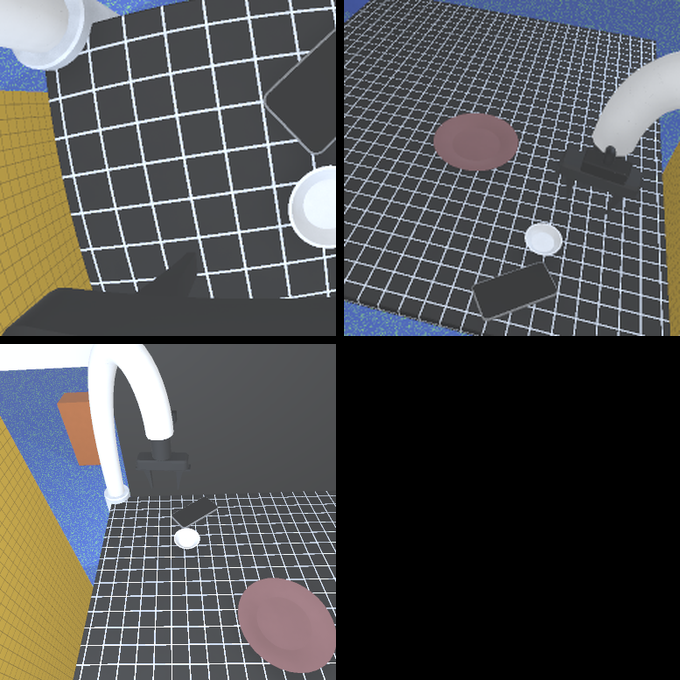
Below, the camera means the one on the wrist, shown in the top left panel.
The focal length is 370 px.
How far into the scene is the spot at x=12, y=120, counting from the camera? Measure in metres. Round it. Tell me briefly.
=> The camera is separated from the spot at x=12, y=120 by 0.69 m.
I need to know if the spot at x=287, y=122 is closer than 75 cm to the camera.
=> yes
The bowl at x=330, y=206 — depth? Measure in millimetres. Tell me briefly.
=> The bowl at x=330, y=206 sits 313 mm from the camera.
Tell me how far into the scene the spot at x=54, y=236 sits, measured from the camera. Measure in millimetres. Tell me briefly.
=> Measured from the camera, the spot at x=54, y=236 is 771 mm away.
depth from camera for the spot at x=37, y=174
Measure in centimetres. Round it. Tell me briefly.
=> The distance from the camera to the spot at x=37, y=174 is 75 cm.
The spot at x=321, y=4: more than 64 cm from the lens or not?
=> no
